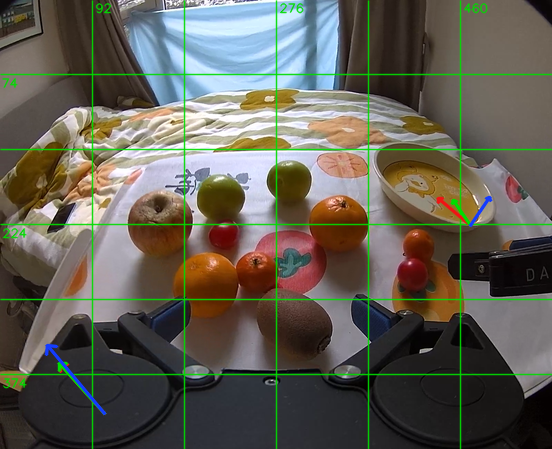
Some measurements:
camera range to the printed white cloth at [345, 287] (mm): 235
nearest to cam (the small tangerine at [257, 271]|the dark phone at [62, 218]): small tangerine
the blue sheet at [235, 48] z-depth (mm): 1230
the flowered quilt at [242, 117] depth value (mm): 983
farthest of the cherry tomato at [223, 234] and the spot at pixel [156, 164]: spot at pixel [156, 164]
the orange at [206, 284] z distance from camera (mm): 198
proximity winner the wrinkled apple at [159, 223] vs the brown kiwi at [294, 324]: brown kiwi
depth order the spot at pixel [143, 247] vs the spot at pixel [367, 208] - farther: spot at pixel [367, 208]
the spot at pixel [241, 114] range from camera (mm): 1009
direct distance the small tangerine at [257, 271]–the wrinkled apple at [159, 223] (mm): 104
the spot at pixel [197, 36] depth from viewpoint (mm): 1146
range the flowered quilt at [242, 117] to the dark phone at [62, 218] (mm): 787
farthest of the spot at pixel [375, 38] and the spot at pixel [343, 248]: spot at pixel [375, 38]
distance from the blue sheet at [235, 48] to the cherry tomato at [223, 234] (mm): 1508
